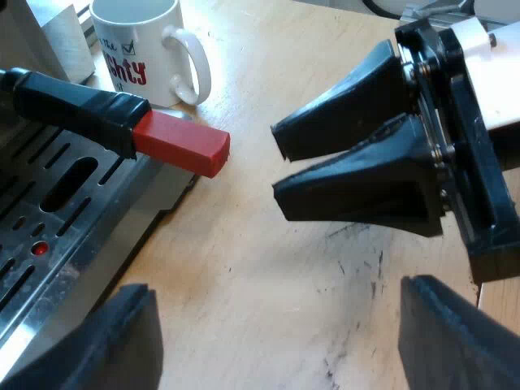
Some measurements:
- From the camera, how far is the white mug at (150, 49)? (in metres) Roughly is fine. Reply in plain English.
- In camera coordinates, the white mug at (150, 49) has a depth of 0.45 metres.
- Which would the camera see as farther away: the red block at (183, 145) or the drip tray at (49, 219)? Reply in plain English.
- Between the red block at (183, 145) and the drip tray at (49, 219), the greater distance from the camera belongs to the drip tray.
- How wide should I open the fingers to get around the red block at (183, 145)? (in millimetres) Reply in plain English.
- The true width of the red block at (183, 145) is 24 millimetres.
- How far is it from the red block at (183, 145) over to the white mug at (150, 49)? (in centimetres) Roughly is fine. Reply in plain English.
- A string stretched from the red block at (183, 145) to the white mug at (150, 49) would measure 24 centimetres.
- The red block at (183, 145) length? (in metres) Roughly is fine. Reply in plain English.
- A ruler laid along the red block at (183, 145) would read about 0.05 metres.
